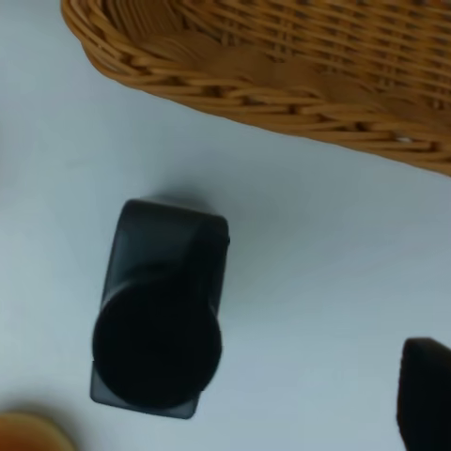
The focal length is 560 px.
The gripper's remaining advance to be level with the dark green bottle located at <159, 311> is 2.4 cm.
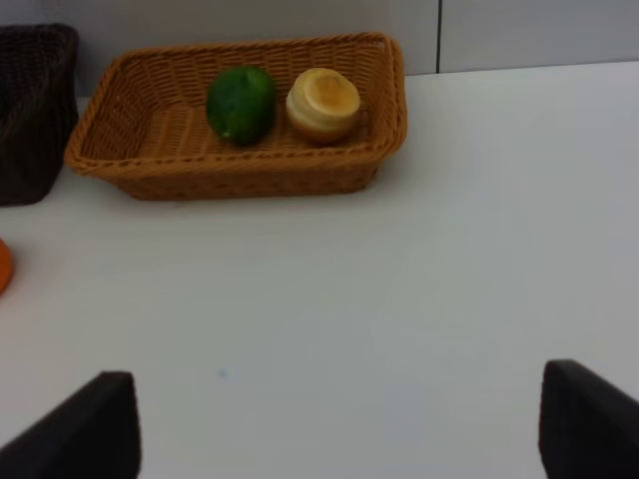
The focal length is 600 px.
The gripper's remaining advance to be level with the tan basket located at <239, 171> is 37.9 cm.
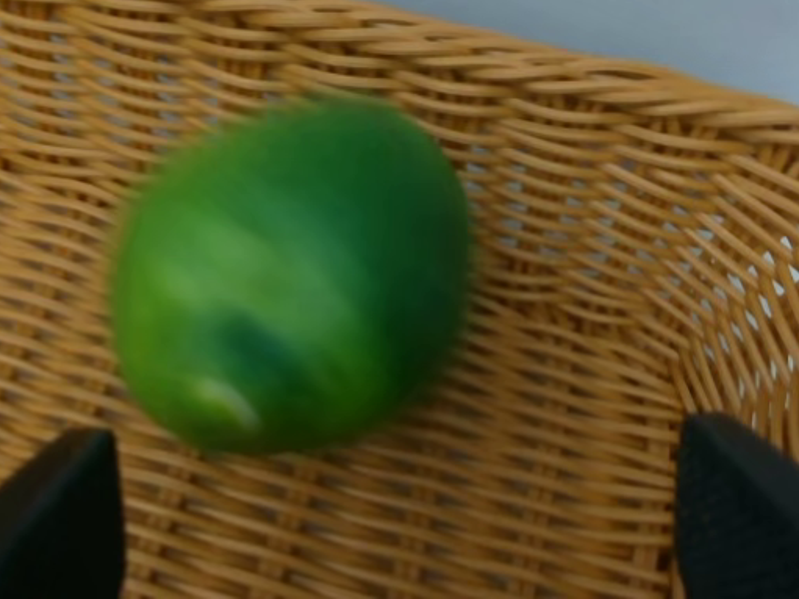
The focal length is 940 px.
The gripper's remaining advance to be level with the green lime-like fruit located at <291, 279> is 4.9 cm.
